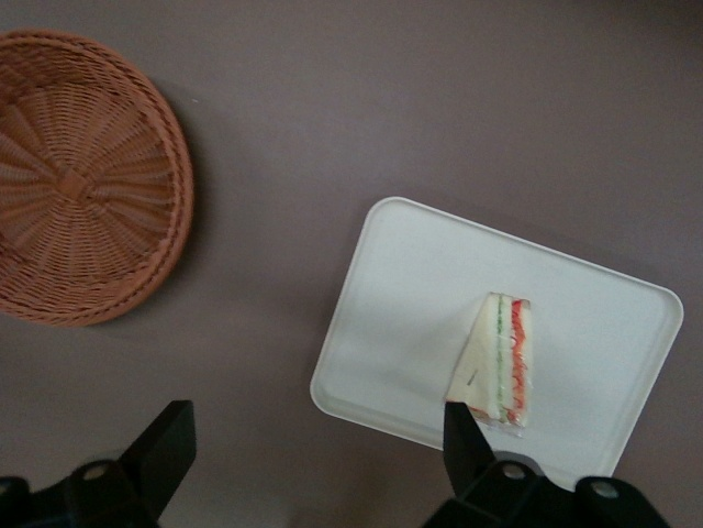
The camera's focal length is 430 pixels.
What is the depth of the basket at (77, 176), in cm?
42.2
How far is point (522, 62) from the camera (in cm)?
45.2
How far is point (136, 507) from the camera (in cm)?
8.5
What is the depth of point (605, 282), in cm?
48.2
